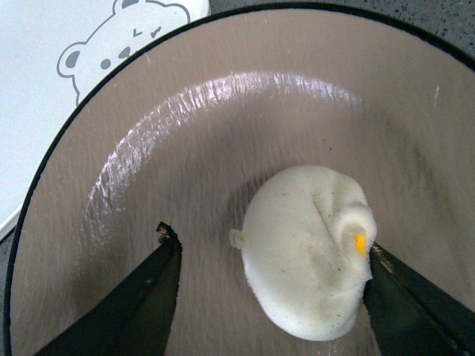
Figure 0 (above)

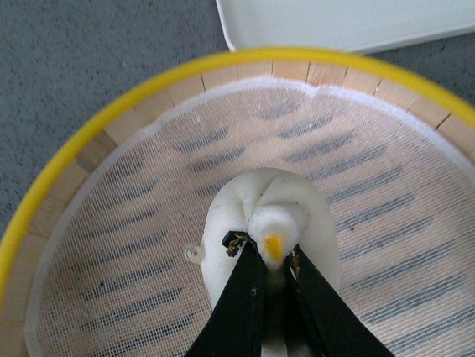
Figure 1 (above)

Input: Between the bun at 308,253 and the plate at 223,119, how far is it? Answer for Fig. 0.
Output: roughly 8.7 centimetres
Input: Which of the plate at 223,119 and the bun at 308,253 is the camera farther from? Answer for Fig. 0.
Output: The plate is further.
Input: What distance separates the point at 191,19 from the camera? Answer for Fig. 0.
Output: It's 21.8 centimetres away.
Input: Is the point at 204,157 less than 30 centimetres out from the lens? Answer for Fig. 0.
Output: yes
